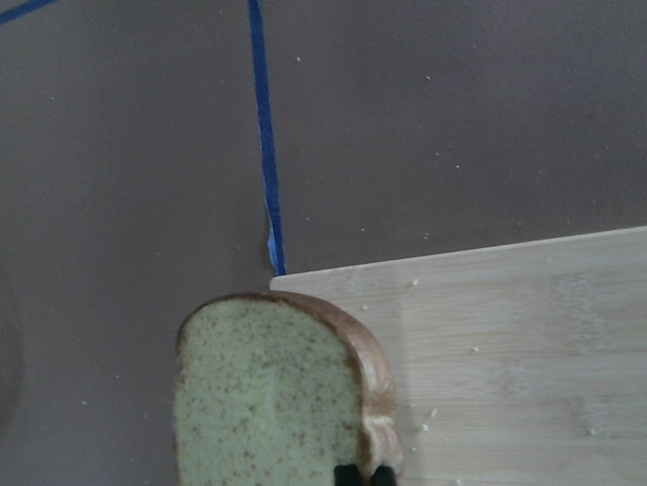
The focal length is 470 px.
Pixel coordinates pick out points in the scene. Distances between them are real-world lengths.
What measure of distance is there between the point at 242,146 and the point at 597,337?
0.756 ft

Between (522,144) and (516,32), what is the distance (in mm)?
60

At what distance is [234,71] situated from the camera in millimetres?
311

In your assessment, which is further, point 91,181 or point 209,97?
point 91,181

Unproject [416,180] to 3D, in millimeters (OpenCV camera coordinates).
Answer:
(52, -35, 266)

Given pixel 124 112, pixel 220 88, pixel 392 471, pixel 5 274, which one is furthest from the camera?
pixel 5 274

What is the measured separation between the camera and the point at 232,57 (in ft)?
1.021

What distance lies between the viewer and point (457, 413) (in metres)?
0.243

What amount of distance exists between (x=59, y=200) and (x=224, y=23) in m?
0.191

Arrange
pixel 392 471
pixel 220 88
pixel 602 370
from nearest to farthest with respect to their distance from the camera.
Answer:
pixel 392 471
pixel 602 370
pixel 220 88

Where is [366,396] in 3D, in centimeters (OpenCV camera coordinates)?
(1.4, 5.2, 15.6)

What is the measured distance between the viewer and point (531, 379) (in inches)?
9.11

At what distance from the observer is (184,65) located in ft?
1.067

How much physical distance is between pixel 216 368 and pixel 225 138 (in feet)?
0.602

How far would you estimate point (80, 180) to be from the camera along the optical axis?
0.360 metres

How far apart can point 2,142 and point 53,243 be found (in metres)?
0.105

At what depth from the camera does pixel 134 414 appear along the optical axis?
0.339 metres

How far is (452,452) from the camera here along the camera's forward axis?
9.59 inches

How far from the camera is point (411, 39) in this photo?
0.268 meters

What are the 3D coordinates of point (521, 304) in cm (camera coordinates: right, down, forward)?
(9.8, 3.1, 23.4)

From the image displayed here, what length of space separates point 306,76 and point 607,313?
211 mm

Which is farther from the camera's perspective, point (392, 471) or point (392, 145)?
point (392, 145)

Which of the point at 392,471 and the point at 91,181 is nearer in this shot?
the point at 392,471
